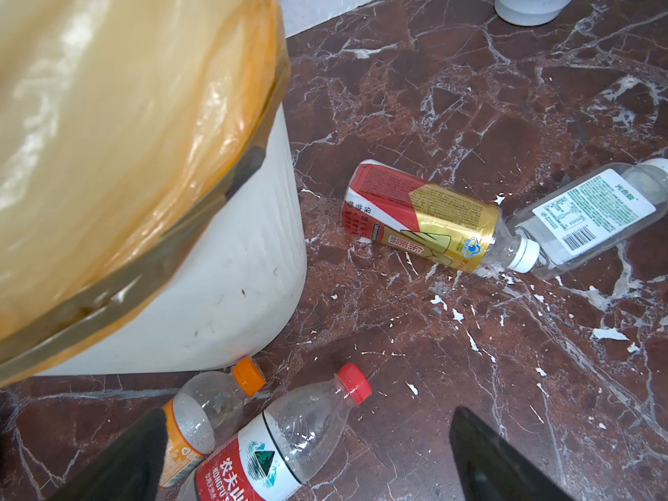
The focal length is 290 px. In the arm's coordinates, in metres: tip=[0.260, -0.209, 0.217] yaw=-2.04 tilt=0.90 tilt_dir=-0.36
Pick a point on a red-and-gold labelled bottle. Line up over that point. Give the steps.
Red-and-gold labelled bottle: pixel (420, 216)
Spot straight below the gripper: (330, 411)
Gap right in the image ≈ 0.091 m
Gap up in the image ≈ 0.154 m
Image right, in the arm's axes = (cos(yaw), sin(yaw)) = (cos(-2.04), sin(-2.04)) = (-0.452, -0.892)
Image up, in the arm's axes = (-sin(yaw), cos(yaw)) = (0.892, -0.452)
Move = gap right * image right + gap up * image up = 0.091 * (-0.452, -0.892) + 0.154 * (0.892, -0.452) = (0.096, -0.151) m
Target = tip + move = (0.260, -0.209) + (0.096, -0.151) = (0.356, -0.360) m
Distance to move = sqrt(0.096^2 + (-0.151)^2) = 0.179 m
Lined up to begin with (within 0.02 m)? 0.179 >= 0.02, so no
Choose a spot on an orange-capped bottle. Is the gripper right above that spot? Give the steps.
Orange-capped bottle: pixel (208, 406)
Spot straight below the gripper: (330, 411)
Gap right in the image ≈ -0.107 m
Gap up in the image ≈ 0.004 m
Image right, in the arm's axes = (cos(yaw), sin(yaw)) = (cos(-2.04), sin(-2.04)) = (-0.452, -0.892)
Image up, in the arm's axes = (-sin(yaw), cos(yaw)) = (0.892, -0.452)
Move = gap right * image right + gap up * image up = -0.107 * (-0.452, -0.892) + 0.004 * (0.892, -0.452) = (0.052, 0.094) m
Target = tip + move = (0.260, -0.209) + (0.052, 0.094) = (0.312, -0.115) m
Distance to move = sqrt(0.052^2 + 0.094^2) = 0.107 m
Lined up (within 0.02 m)? 0.107 >= 0.02, so no
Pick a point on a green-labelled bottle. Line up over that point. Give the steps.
Green-labelled bottle: pixel (596, 212)
Spot straight below the gripper: (330, 411)
Gap right in the image ≈ 0.261 m
Gap up in the image ≈ 0.159 m
Image right, in the arm's axes = (cos(yaw), sin(yaw)) = (cos(-2.04), sin(-2.04)) = (-0.452, -0.892)
Image up, in the arm's axes = (-sin(yaw), cos(yaw)) = (0.892, -0.452)
Move = gap right * image right + gap up * image up = 0.261 * (-0.452, -0.892) + 0.159 * (0.892, -0.452) = (0.024, -0.305) m
Target = tip + move = (0.260, -0.209) + (0.024, -0.305) = (0.284, -0.514) m
Distance to move = sqrt(0.024^2 + (-0.305)^2) = 0.306 m
Lined up to begin with (within 0.02 m)? 0.306 >= 0.02, so no
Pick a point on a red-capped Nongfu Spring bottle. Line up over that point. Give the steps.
Red-capped Nongfu Spring bottle: pixel (275, 446)
Spot straight below the gripper: (330, 411)
Gap right in the image ≈ -0.043 m
Gap up in the image ≈ -0.023 m
Image right, in the arm's axes = (cos(yaw), sin(yaw)) = (cos(-2.04), sin(-2.04)) = (-0.452, -0.892)
Image up, in the arm's axes = (-sin(yaw), cos(yaw)) = (0.892, -0.452)
Move = gap right * image right + gap up * image up = -0.043 * (-0.452, -0.892) + (-0.023) * (0.892, -0.452) = (-0.001, 0.049) m
Target = tip + move = (0.260, -0.209) + (-0.001, 0.049) = (0.259, -0.160) m
Distance to move = sqrt((-0.001)^2 + 0.049^2) = 0.049 m
Lined up to begin with (within 0.02 m)? 0.049 >= 0.02, so no
